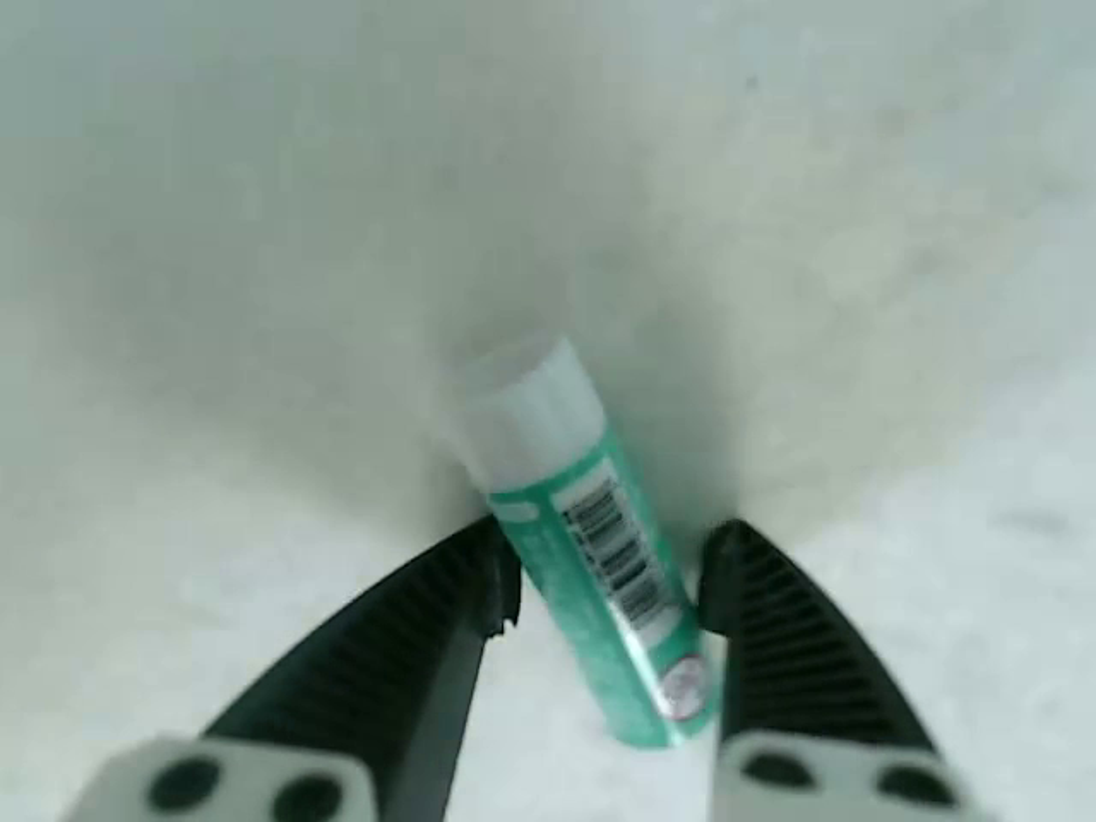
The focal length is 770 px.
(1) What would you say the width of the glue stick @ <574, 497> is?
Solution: 0.9 inches.
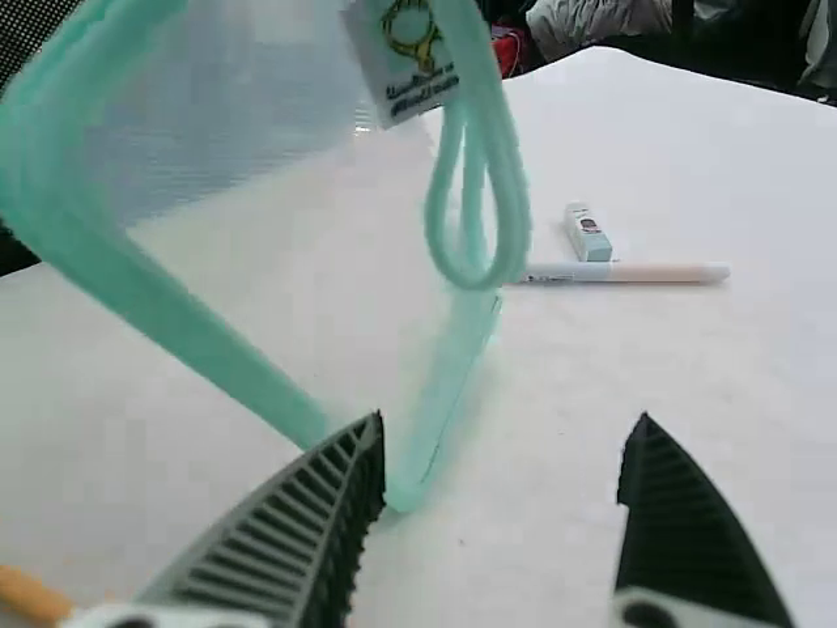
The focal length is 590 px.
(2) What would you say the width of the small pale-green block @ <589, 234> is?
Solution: 0.9 inches.
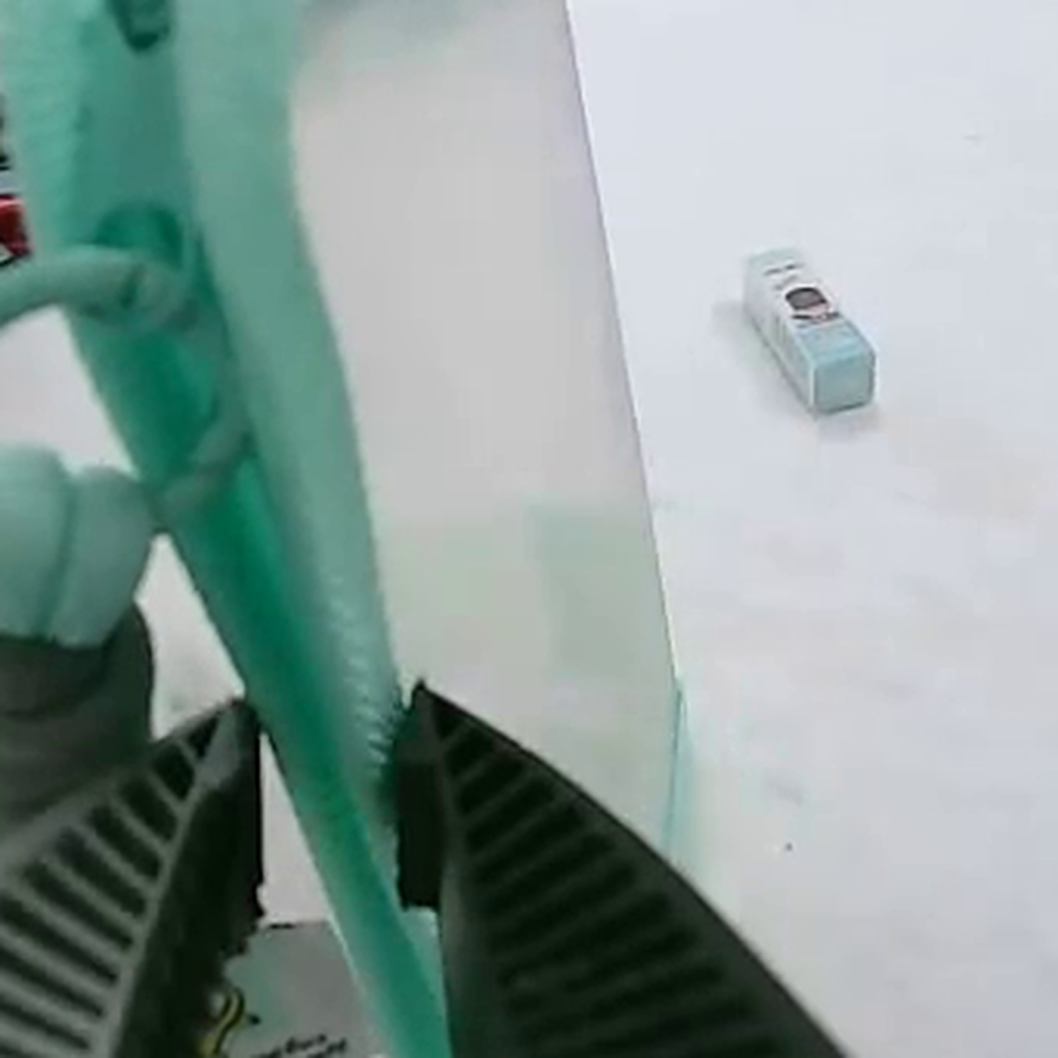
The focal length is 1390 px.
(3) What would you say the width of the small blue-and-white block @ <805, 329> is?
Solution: 0.8 inches.
